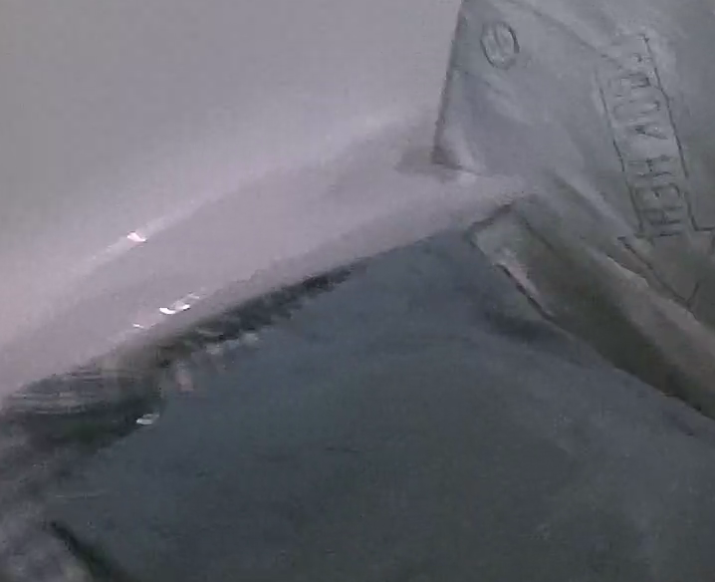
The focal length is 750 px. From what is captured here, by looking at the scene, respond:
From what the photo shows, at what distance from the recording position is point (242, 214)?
12.51 inches

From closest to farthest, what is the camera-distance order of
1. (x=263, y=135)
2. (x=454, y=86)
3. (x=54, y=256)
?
(x=54, y=256) → (x=263, y=135) → (x=454, y=86)

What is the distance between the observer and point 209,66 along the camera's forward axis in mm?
309

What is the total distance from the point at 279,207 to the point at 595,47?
0.168m

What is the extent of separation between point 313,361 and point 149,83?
133 millimetres

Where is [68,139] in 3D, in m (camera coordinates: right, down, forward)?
(-0.113, -0.063, 0.275)

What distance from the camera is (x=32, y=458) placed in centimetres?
23.7

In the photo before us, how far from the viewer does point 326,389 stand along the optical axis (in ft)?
0.842

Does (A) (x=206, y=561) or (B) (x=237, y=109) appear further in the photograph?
(B) (x=237, y=109)

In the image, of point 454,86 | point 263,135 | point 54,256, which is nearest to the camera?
point 54,256

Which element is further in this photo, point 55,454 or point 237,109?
point 237,109

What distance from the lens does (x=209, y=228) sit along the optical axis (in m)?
0.308

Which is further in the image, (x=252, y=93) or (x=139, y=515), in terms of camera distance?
(x=252, y=93)

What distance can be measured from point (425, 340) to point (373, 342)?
0.065 ft

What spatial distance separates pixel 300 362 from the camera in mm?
272

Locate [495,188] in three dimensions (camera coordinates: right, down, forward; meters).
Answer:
(0.073, -0.057, 0.408)

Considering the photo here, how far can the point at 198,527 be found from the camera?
0.691ft

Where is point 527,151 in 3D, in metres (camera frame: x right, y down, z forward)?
(0.088, -0.077, 0.400)

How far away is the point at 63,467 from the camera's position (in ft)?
0.789

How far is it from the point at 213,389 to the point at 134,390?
0.096 ft

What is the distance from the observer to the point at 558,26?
36.3 centimetres

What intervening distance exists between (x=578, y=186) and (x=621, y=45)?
0.259ft

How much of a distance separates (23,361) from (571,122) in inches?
10.81
